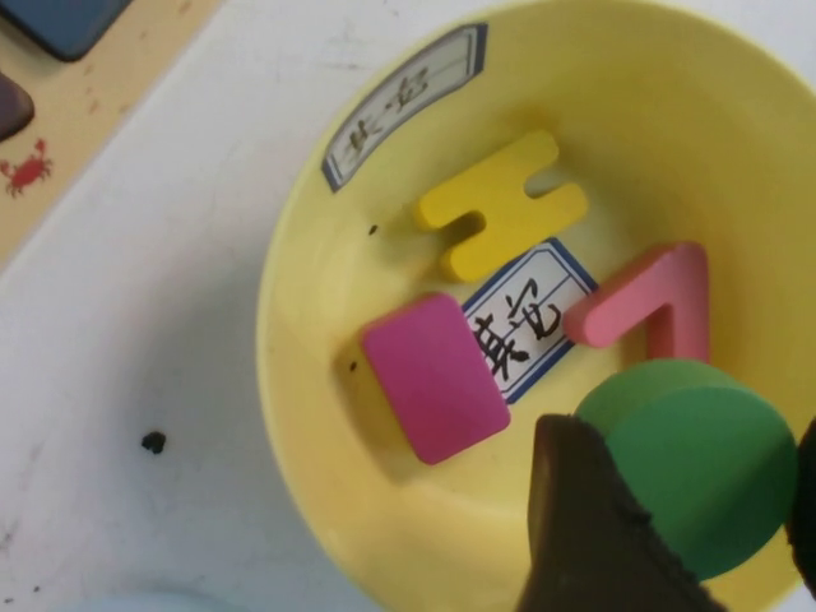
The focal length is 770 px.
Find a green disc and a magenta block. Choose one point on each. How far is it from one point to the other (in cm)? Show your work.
Green disc: at (696, 463), depth ~ 11.4 cm
Magenta block: at (434, 376), depth ~ 17.2 cm
Offset in the image plane ~ 3.7 cm
Depth offset = 17.2 - 11.4 = 5.8 cm
Straight-line distance = sqrt(offset in the image plane**2 + depth offset**2) = sqrt(3.7**2 + 5.8**2) = 6.9 cm
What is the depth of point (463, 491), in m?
0.186
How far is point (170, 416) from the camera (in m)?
0.181
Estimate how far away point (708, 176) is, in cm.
17.0
